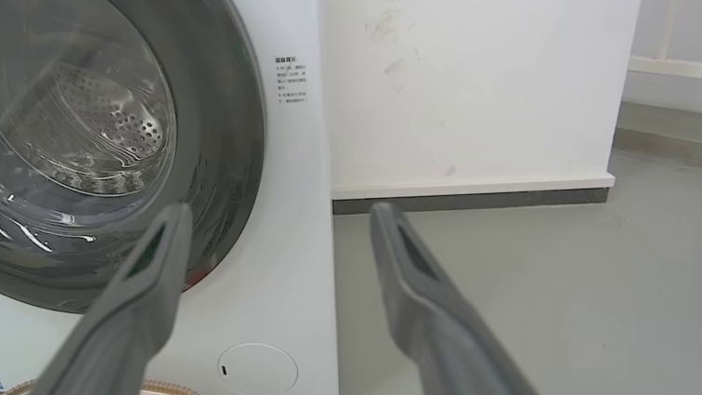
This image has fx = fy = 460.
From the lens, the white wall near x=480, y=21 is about 1.019 metres away.
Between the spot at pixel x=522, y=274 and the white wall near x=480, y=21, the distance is 0.528 metres.
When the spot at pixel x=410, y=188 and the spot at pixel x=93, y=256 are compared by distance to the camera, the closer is the spot at pixel x=93, y=256.
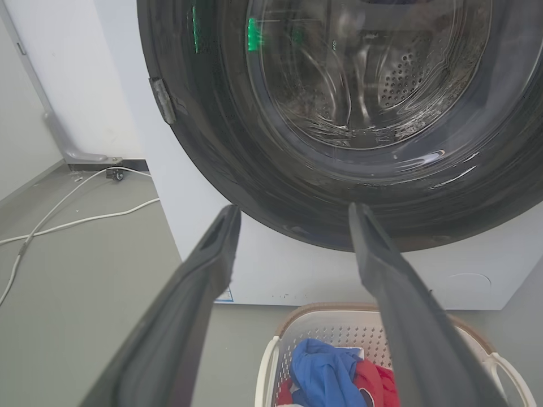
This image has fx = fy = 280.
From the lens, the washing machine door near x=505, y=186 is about 0.296 metres away.
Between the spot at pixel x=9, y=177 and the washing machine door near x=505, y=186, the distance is 1.256 metres.
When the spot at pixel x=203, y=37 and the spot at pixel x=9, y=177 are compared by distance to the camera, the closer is the spot at pixel x=203, y=37.
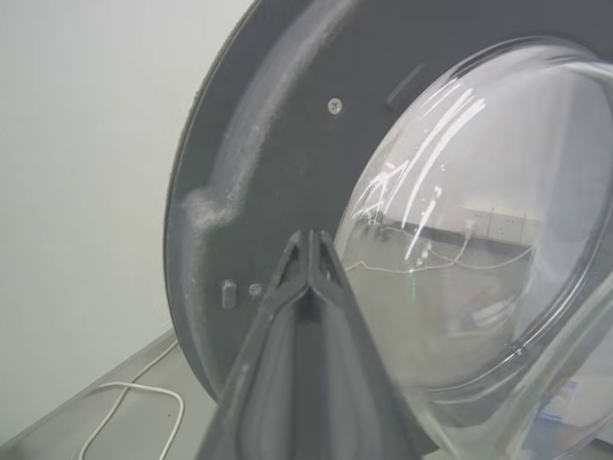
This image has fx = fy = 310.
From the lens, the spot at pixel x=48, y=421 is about 0.698 metres away.
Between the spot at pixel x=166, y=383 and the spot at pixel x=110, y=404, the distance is 0.129 metres.
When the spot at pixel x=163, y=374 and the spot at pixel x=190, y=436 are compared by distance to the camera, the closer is the spot at pixel x=190, y=436.
